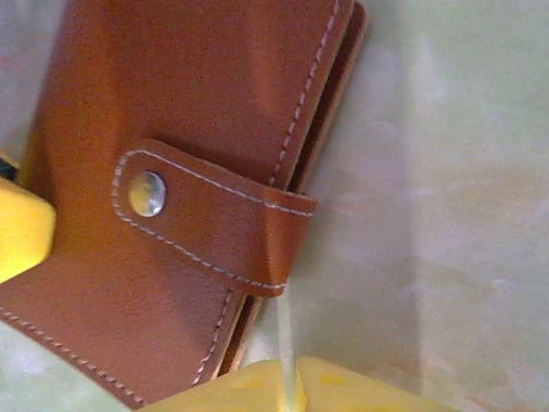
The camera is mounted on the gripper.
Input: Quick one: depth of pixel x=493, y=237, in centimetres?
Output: It's about 8.0 centimetres away.
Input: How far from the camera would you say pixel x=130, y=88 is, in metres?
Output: I'd say 0.098 metres.
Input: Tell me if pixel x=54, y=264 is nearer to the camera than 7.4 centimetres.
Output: no
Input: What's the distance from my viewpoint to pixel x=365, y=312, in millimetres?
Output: Roughly 90 millimetres from the viewpoint.
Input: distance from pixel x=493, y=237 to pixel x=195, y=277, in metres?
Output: Roughly 0.061 metres.
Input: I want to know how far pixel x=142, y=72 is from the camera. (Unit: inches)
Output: Pixel x=142, y=72 sits about 3.8 inches away.
